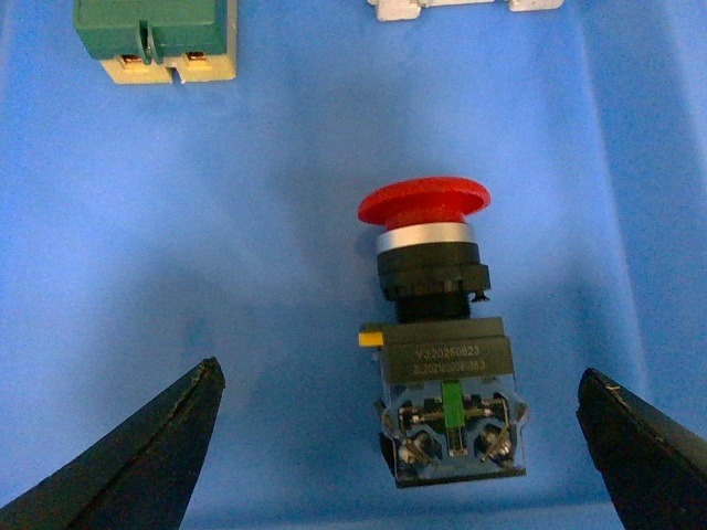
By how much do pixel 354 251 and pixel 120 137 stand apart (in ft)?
0.296

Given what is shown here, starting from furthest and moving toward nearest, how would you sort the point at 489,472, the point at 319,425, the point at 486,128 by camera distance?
the point at 486,128, the point at 319,425, the point at 489,472

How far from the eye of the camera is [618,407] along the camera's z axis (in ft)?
0.282

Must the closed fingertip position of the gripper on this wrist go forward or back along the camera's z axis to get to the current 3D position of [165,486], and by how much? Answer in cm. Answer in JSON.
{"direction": "back", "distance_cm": 2.3}

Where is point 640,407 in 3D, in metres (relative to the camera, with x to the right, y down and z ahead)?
(0.055, 0.026, 0.084)

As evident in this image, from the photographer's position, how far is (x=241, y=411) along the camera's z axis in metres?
0.135

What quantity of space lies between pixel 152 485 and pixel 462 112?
146 millimetres

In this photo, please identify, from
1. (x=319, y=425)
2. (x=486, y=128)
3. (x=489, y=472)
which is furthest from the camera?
(x=486, y=128)

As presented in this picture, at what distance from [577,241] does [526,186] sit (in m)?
0.026

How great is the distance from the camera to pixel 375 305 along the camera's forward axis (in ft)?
0.464

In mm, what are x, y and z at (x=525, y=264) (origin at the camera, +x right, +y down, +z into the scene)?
(58, -2, 148)

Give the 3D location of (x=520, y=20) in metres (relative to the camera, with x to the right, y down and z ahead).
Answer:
(0.064, -0.096, 0.167)

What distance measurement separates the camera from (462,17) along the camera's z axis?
167mm

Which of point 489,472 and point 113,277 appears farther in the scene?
point 113,277

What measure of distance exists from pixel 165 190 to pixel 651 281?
0.533ft

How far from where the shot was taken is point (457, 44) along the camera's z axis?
164 millimetres

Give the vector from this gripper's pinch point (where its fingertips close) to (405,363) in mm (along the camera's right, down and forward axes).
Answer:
(4, 1, 4)

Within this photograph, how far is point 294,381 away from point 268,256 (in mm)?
41

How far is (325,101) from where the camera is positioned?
15.9cm

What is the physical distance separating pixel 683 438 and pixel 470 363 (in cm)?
4.2

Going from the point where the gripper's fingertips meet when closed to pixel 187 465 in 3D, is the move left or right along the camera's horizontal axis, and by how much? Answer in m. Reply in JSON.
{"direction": "left", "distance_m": 0.041}

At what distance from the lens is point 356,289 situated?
0.470ft

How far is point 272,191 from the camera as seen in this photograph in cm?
15.2

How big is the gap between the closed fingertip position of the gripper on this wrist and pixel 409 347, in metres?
0.008

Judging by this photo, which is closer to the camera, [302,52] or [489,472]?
[489,472]

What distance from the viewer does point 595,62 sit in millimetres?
161

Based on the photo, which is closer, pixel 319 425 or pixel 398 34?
pixel 319 425
